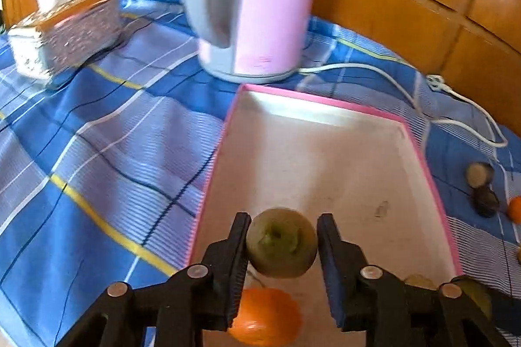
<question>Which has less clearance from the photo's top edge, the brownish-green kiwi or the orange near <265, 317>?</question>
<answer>the brownish-green kiwi</answer>
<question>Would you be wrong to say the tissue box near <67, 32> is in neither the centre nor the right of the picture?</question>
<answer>no</answer>
